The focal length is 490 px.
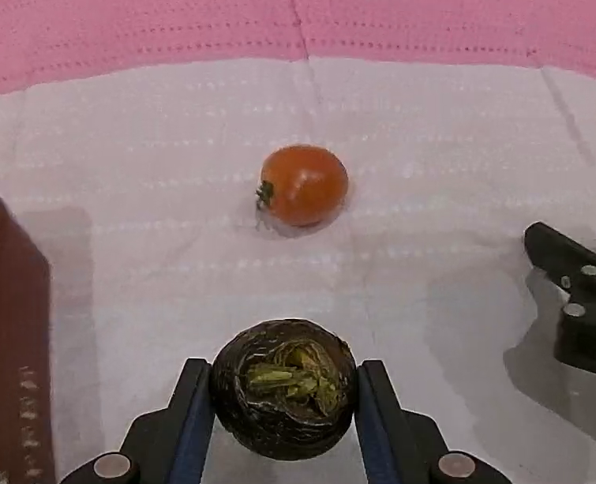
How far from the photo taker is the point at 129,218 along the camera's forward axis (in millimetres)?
197

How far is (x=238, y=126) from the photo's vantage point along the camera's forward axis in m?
0.224

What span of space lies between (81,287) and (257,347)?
0.102 m

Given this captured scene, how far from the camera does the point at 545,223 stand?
0.685 ft

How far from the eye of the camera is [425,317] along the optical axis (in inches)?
7.24

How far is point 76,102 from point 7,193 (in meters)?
0.062

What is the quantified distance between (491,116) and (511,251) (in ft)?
0.266

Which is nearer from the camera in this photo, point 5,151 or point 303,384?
point 303,384

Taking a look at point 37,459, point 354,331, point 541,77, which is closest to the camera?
point 37,459

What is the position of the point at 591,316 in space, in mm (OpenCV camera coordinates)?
(92, 23, 132)

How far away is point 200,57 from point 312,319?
0.157 m

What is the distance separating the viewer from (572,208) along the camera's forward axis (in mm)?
214

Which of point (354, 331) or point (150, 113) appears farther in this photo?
point (150, 113)

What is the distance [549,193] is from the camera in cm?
21.7

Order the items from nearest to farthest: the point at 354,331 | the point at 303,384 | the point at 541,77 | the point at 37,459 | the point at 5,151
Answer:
the point at 303,384
the point at 37,459
the point at 354,331
the point at 5,151
the point at 541,77

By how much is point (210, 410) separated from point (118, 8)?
264 mm

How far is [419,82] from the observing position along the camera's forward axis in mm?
248

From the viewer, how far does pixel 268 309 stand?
0.182 m

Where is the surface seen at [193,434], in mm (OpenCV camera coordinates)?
(-21, 39, 93)

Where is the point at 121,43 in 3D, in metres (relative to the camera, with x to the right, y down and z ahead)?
(-0.102, -0.116, 0.253)

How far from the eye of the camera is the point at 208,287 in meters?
0.185

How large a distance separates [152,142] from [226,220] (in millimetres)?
57

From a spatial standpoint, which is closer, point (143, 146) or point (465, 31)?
point (143, 146)
